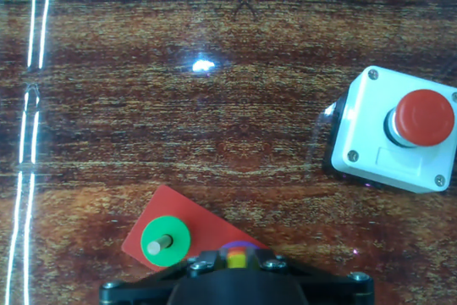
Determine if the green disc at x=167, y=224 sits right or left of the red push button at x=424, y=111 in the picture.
left

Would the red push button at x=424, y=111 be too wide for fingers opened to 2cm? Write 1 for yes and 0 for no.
1

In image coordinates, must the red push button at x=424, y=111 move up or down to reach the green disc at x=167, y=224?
down

